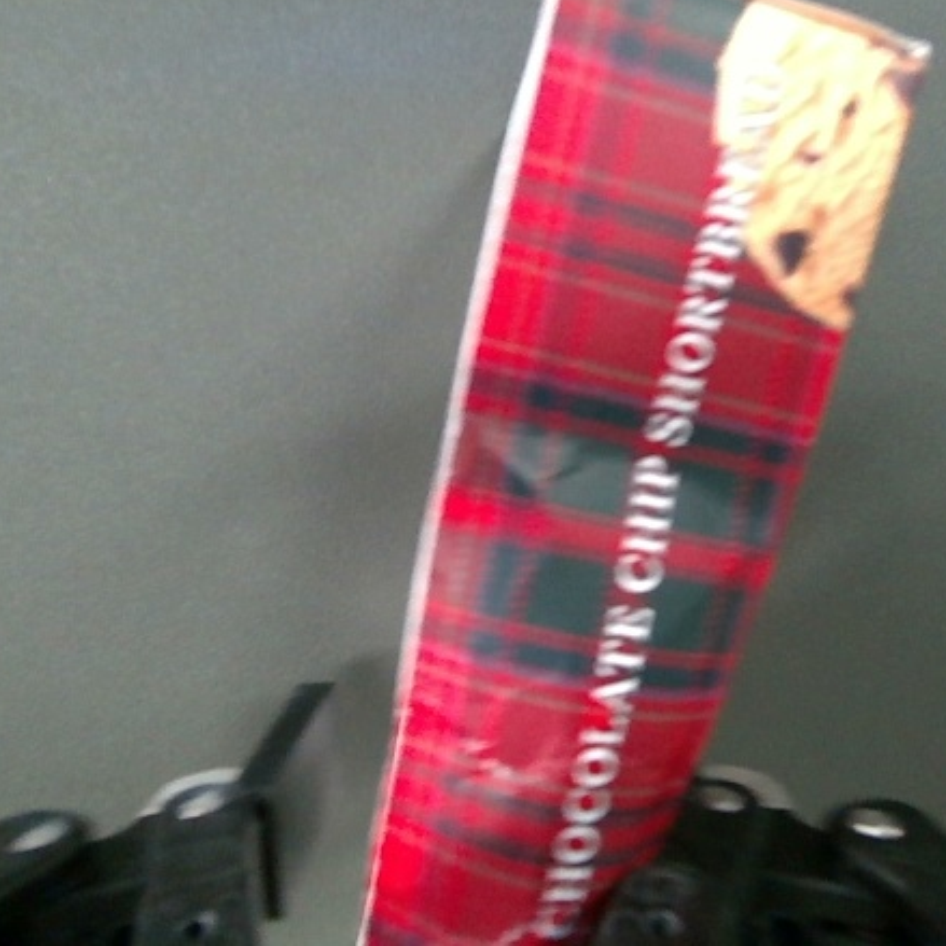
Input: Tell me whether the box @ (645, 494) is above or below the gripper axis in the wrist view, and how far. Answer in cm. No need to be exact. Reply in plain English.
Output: 6 centimetres up in the tool frame.
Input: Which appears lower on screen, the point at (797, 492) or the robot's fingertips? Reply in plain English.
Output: In the image, the robot's fingertips appear lower than the point at (797, 492).
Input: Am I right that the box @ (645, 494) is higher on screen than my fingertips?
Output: Yes.
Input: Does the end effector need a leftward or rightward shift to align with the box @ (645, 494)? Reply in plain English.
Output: I'm going with right.
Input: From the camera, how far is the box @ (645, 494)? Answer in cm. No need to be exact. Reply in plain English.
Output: That's 9 centimetres.
